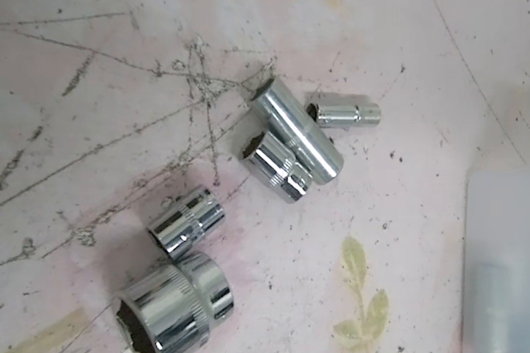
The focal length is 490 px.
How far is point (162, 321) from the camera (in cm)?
16.0
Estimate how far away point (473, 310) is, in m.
0.277
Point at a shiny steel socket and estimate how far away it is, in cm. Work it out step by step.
Location: (178, 302)
Endpoints: (130, 340), (224, 275)
Size in pixels = √((224 - 130)² + (340 - 275)²) = 114 px
Real size ≈ 3.8 cm
Distance from the camera = focal length · real size / size in pixels = 490 · 3.8 / 114 = 16.3 cm
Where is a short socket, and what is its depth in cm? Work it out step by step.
Location: (271, 159)
Endpoints: (249, 141), (306, 190)
Size in pixels = √((306 - 249)² + (190 - 141)²) = 75 px
Real size ≈ 3.1 cm
Distance from the camera = focal length · real size / size in pixels = 490 · 3.1 / 75 = 20.3 cm
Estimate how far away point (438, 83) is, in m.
0.275
